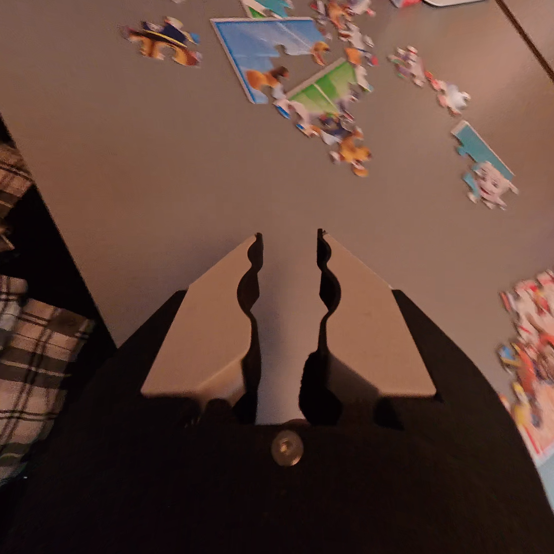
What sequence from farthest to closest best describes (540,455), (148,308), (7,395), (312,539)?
(7,395), (540,455), (148,308), (312,539)

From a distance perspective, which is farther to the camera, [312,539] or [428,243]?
[428,243]

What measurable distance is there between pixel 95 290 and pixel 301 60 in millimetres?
242

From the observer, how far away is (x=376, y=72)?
24.4 cm

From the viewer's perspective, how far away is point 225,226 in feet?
0.577

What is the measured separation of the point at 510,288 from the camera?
0.228 metres

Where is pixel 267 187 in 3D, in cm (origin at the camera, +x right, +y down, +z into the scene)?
(-0.6, -6.5, 19.0)

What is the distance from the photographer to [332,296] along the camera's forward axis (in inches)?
3.89

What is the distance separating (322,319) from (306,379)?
0.126 ft

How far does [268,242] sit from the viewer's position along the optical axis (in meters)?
0.181

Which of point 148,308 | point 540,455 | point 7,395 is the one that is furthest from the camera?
point 7,395

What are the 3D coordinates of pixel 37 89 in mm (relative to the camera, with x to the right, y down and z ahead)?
(-144, -115, 164)

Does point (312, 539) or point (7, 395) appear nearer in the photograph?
point (312, 539)

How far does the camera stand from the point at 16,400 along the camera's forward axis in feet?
0.782

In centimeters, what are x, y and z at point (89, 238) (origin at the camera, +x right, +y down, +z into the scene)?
(-10.4, -2.3, 15.5)

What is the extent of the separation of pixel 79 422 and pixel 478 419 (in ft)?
0.277

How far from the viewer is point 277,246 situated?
182 mm

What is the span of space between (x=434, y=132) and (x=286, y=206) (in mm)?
183

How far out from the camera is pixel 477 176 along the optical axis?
9.79 inches

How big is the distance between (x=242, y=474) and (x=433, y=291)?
0.207m

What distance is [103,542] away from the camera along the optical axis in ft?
0.141

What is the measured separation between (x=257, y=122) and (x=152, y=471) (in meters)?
0.213
